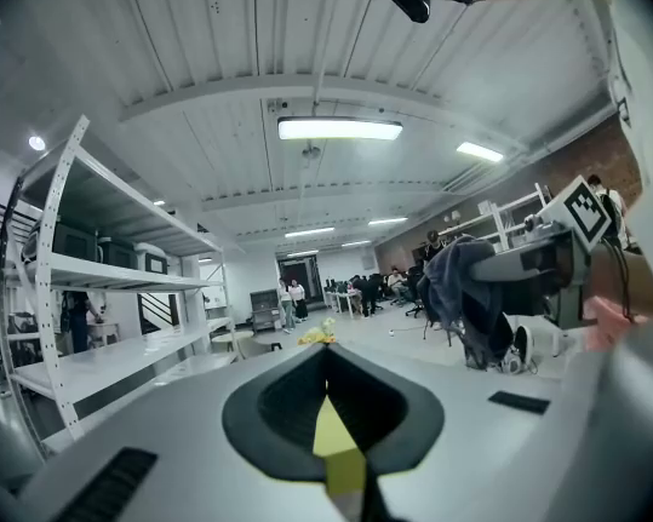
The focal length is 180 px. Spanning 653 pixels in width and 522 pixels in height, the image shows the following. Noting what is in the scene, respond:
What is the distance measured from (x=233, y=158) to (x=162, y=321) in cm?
483.7

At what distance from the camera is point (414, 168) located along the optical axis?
9.916 ft

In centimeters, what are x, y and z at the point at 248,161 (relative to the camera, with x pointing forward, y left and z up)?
(208.9, 101.0, 130.4)

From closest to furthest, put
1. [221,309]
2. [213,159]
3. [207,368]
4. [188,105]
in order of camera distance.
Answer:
[188,105] → [207,368] → [213,159] → [221,309]

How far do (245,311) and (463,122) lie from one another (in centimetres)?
647.7

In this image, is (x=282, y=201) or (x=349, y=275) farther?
(x=349, y=275)

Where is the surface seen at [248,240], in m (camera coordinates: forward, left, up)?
(4.636, 2.078, 0.548)

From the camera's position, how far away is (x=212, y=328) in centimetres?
145.4

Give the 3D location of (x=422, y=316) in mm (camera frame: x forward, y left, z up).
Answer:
(3933, -2228, -1306)

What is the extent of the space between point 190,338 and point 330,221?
4.379 m

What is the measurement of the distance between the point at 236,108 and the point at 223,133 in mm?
364

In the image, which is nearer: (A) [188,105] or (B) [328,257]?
(A) [188,105]

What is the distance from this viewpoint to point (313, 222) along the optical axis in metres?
4.845

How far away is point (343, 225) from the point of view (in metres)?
4.912

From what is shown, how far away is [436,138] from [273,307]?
5746 mm

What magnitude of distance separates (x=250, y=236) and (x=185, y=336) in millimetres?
3931

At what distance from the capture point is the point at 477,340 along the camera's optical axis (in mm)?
169

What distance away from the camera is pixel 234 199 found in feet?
9.085

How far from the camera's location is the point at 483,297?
16.2 cm

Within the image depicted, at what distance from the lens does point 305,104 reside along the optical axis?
1438mm

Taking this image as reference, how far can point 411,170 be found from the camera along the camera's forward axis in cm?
306.3

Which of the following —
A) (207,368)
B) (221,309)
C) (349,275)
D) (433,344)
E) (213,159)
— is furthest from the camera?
(349,275)

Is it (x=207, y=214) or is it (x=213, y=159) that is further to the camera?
(x=207, y=214)
